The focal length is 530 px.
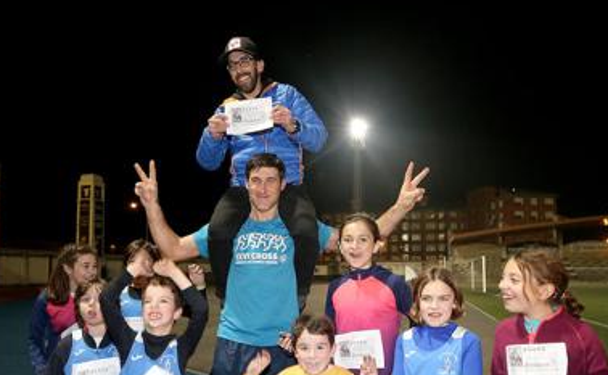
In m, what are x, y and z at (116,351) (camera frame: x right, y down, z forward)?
(-1.30, 1.13, 3.57)

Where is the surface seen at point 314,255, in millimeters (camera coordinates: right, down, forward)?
(62, 429, 3359)

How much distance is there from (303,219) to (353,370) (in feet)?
3.39

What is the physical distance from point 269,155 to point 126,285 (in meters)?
1.30

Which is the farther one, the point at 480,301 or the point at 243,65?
the point at 480,301

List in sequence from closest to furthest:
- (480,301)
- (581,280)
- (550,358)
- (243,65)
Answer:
(550,358)
(243,65)
(480,301)
(581,280)

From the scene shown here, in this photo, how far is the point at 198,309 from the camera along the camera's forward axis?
3353 millimetres

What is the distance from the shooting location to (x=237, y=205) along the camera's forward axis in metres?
3.48

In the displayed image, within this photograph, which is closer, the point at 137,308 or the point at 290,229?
the point at 290,229

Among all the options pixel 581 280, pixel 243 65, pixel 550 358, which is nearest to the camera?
pixel 550 358

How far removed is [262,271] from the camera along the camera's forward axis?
130 inches

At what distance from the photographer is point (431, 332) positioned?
344 centimetres

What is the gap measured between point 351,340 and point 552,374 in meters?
1.16

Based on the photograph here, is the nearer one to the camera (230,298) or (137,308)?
(230,298)

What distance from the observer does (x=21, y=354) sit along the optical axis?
11327mm

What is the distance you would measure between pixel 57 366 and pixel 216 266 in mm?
1343

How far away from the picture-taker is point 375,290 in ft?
11.9

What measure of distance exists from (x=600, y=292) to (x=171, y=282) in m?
34.6

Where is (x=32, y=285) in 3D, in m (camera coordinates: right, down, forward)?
(-19.78, 7.16, 37.63)

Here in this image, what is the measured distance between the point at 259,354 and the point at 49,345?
8.41 feet

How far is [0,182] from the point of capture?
4296 centimetres

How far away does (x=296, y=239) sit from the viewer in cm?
336

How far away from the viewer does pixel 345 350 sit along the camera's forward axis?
3.42 metres
